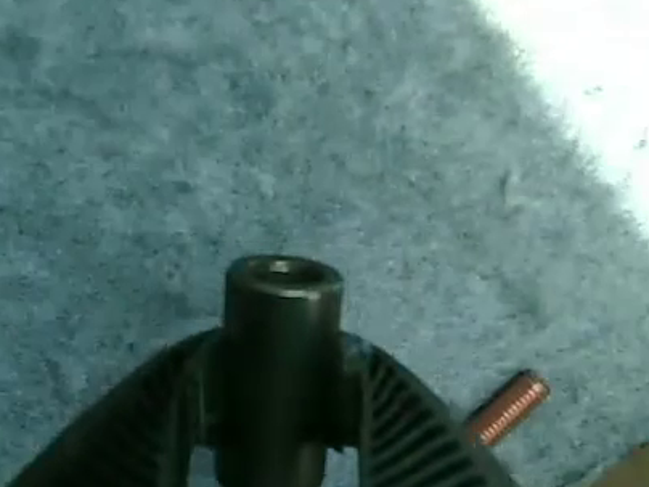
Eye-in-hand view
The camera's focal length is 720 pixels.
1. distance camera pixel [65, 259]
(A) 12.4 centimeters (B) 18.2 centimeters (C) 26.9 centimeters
(B)
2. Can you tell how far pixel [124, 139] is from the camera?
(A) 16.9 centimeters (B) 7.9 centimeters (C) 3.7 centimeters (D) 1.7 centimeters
(A)
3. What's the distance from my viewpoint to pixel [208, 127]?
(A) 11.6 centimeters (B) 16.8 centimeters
(B)
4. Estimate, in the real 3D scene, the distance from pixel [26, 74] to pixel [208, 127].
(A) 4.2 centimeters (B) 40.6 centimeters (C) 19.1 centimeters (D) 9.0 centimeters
(A)
